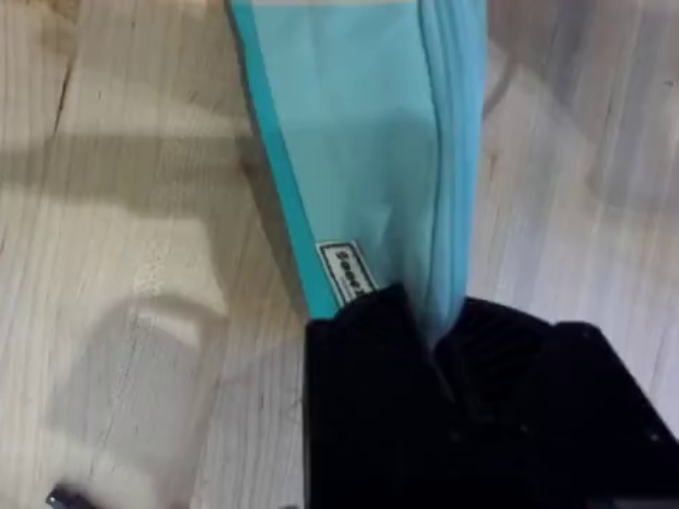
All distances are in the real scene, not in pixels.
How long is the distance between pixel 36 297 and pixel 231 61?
0.14 meters

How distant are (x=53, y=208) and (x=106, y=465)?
0.393 ft

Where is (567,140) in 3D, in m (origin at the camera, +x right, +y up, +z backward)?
(0.124, 0.062, -0.293)

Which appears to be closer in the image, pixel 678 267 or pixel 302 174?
pixel 302 174

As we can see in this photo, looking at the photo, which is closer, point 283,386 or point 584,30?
point 283,386

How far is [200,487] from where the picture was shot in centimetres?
24.1

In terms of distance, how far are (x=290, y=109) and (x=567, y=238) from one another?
0.574 ft

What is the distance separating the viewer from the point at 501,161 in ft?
0.93

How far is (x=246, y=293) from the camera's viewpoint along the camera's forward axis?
0.24m

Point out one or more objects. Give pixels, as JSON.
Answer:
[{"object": "small white label", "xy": [345, 273]}]

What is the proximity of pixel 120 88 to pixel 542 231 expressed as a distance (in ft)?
0.74

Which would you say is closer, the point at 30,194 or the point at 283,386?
the point at 30,194

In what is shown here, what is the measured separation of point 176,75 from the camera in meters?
0.23

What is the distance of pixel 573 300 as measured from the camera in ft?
0.98

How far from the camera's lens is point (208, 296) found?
0.24 metres

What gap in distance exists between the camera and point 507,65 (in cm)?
28.1

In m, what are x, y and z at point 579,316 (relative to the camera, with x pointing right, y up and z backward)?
(0.133, -0.034, -0.299)

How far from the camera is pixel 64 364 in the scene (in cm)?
22.1
